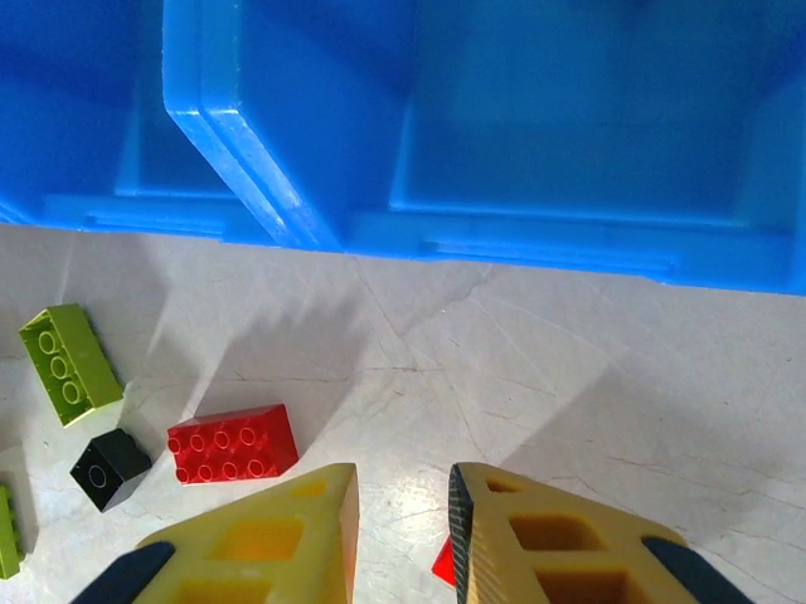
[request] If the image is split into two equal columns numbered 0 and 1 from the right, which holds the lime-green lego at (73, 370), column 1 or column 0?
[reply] column 1
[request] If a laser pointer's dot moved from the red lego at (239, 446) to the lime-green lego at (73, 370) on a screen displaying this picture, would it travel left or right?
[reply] left
